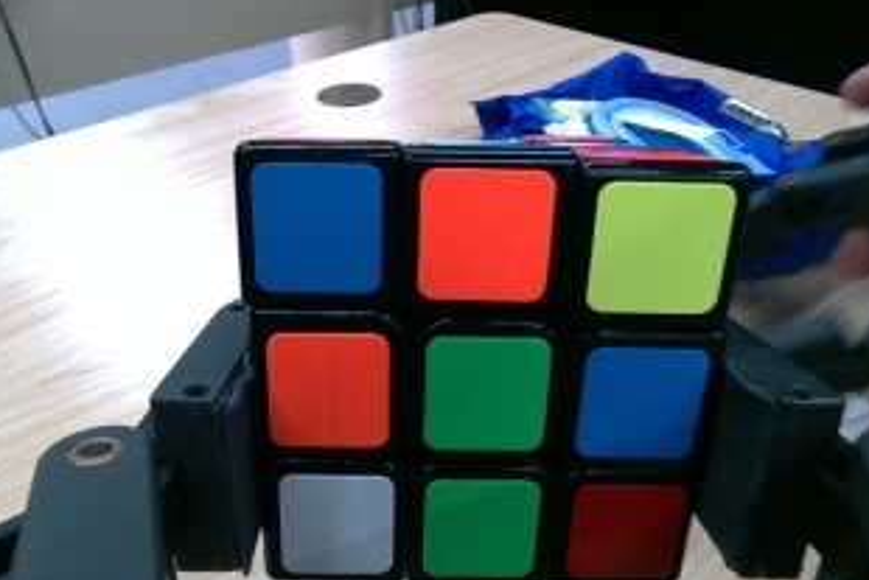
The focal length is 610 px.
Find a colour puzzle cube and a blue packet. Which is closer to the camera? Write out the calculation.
Colour puzzle cube: at (486, 281), depth ≈ 7.9 cm
Blue packet: at (629, 105), depth ≈ 33.1 cm
Compare the depths: 7.9 < 33.1
Answer: colour puzzle cube
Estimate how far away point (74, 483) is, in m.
0.07
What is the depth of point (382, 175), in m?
0.08
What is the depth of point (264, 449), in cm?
8.5
